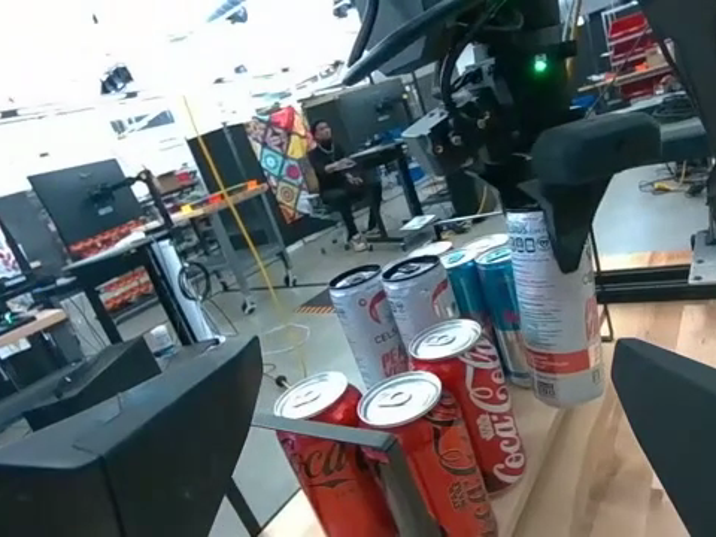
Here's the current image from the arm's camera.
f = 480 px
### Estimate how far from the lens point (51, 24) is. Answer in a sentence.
The distance between the lens and point (51, 24) is 4.62m.

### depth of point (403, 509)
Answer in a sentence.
Along the camera's viewing axis, point (403, 509) is 0.27m out.

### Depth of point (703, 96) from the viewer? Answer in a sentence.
The camera sees point (703, 96) at a depth of 0.46m.

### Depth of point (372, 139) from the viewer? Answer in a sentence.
The scene depth at point (372, 139) is 4.45m.

